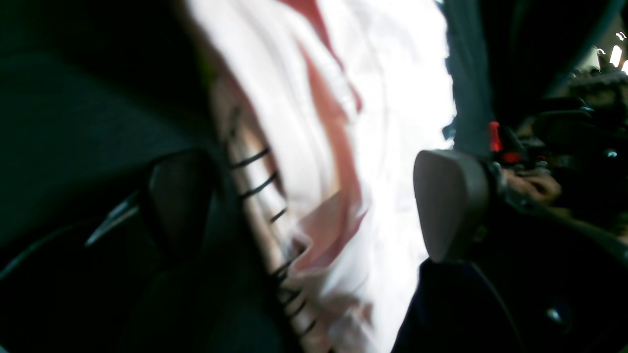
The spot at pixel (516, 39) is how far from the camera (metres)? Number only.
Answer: 0.487
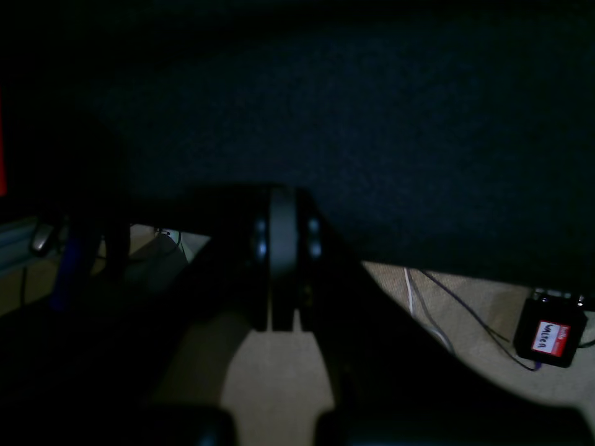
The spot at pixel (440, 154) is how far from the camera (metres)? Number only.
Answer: 0.093
